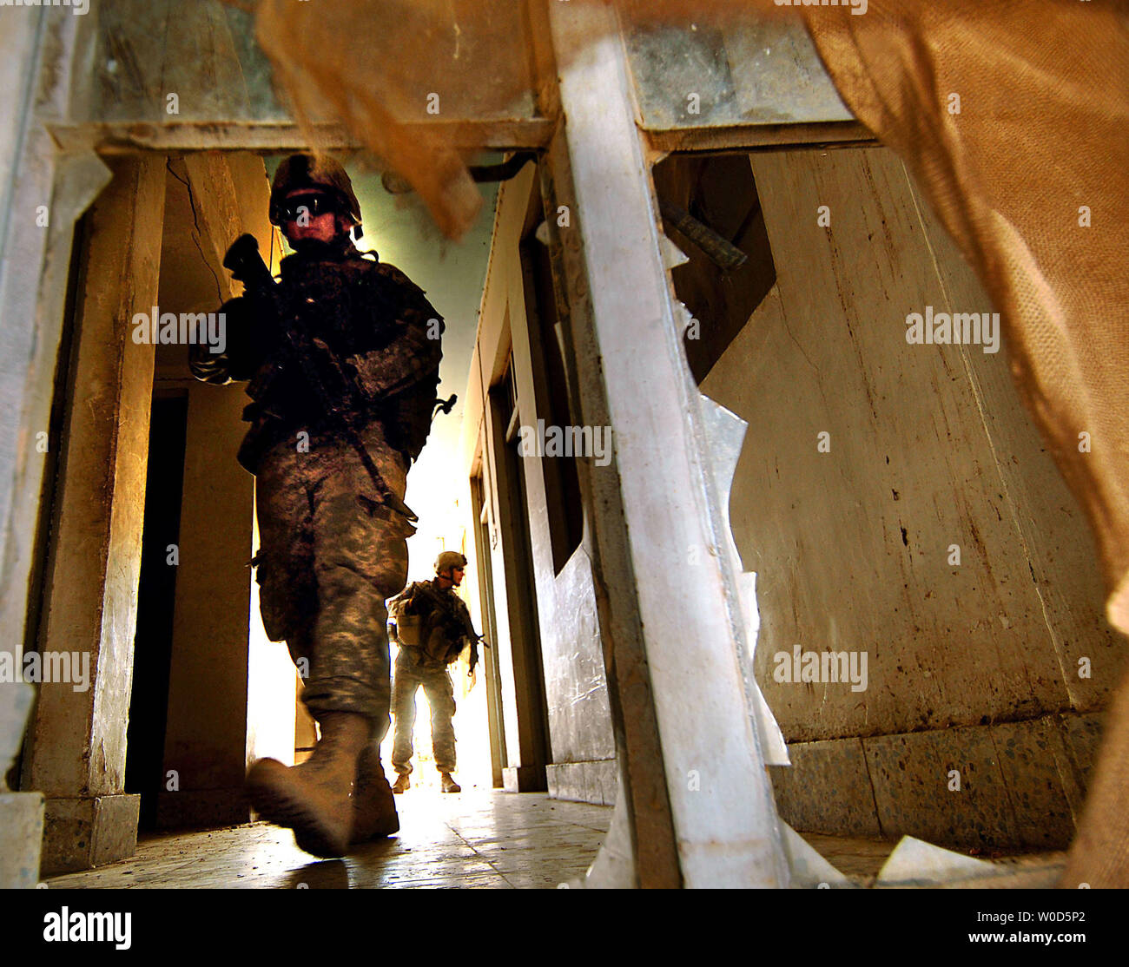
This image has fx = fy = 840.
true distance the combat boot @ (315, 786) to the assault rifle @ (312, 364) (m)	1.02
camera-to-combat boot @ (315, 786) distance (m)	1.63
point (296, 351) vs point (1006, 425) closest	point (1006, 425)
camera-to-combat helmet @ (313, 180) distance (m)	2.26
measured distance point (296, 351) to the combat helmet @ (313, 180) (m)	0.51
